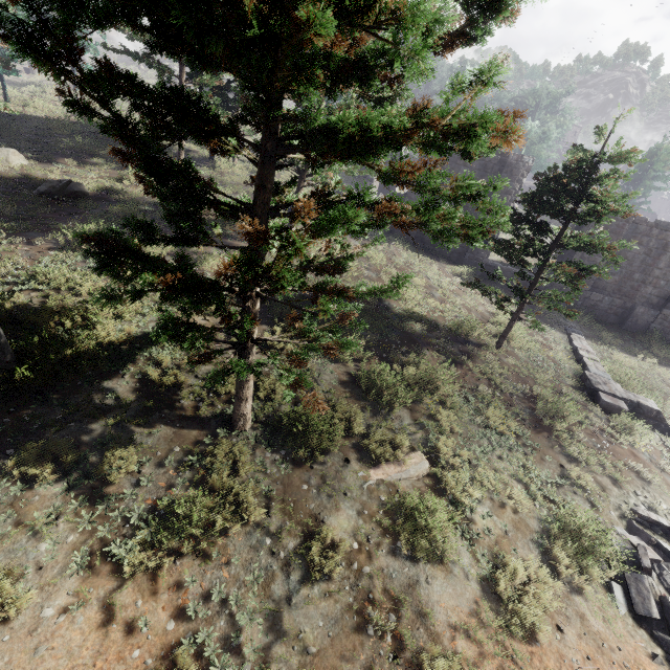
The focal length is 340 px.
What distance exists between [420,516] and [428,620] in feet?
5.21

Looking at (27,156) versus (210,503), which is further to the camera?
(27,156)

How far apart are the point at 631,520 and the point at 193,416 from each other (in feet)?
36.0

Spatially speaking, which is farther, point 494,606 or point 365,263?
point 365,263

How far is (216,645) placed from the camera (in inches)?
177

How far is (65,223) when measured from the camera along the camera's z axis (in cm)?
1289

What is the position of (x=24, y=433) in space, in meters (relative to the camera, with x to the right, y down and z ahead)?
(-5.61, 1.79, 6.05)

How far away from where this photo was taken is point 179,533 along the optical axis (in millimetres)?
5312

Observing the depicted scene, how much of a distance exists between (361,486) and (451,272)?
15544 mm

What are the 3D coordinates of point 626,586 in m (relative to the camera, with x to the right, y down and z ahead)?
(6.06, 5.24, 6.97)

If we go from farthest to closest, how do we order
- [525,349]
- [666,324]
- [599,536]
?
[666,324] → [525,349] → [599,536]

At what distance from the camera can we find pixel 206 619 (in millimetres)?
4758

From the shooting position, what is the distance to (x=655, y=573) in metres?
7.21

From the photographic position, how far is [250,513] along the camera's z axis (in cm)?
575

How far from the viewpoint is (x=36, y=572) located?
4.55 metres

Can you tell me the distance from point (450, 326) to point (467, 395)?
3.94 metres

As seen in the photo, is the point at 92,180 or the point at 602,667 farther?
the point at 92,180

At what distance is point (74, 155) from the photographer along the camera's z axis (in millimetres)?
18453

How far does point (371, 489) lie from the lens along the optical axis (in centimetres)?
694

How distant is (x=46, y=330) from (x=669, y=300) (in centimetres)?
2745

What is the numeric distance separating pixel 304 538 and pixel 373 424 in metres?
3.23

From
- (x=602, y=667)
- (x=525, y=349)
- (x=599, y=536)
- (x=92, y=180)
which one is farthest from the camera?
(x=92, y=180)

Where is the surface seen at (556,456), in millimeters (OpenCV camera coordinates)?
(6289, 3464, 9516)
